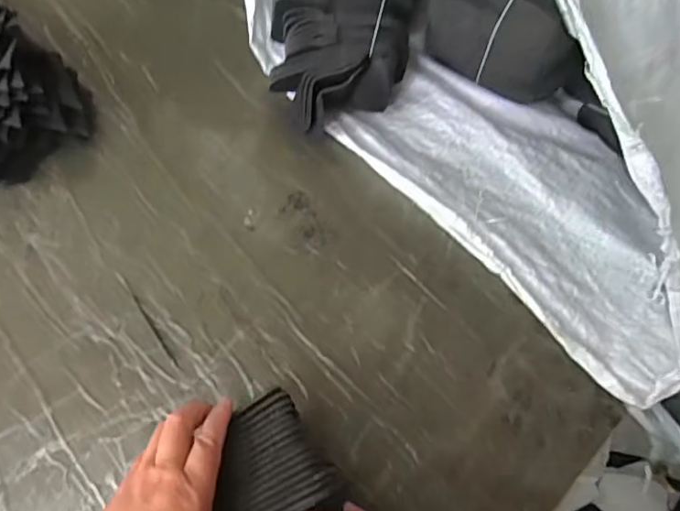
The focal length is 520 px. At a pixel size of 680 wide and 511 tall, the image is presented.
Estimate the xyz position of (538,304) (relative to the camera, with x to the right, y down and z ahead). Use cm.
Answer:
(20.2, 4.9, 56.3)

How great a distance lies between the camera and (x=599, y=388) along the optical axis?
53.5 centimetres

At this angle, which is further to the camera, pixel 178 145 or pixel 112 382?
pixel 178 145

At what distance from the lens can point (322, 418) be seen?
0.502 meters

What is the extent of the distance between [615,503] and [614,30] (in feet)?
2.109

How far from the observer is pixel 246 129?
0.620m

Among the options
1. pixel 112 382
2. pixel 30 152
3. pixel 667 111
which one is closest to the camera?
pixel 667 111

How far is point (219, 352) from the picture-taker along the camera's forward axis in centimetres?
51.5

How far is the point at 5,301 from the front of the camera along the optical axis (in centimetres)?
50.6

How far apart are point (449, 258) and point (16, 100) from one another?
0.497 m

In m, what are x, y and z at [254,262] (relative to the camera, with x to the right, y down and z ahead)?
(-0.093, 0.007, 0.556)

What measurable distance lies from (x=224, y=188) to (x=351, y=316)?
0.674 feet

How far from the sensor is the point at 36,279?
1.705ft

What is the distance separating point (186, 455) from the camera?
363 millimetres

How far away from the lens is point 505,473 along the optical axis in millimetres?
500

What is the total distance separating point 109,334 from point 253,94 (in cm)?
33.7

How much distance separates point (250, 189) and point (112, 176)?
163 millimetres

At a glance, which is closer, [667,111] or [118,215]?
[667,111]

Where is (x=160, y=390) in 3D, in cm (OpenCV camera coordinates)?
(-17.5, 13.0, 49.4)

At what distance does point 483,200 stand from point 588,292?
14.2 cm

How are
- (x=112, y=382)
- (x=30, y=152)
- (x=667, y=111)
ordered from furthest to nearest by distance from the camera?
(x=30, y=152) > (x=112, y=382) > (x=667, y=111)

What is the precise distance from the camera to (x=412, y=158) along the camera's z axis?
2.012 ft

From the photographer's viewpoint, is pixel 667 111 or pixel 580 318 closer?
pixel 667 111
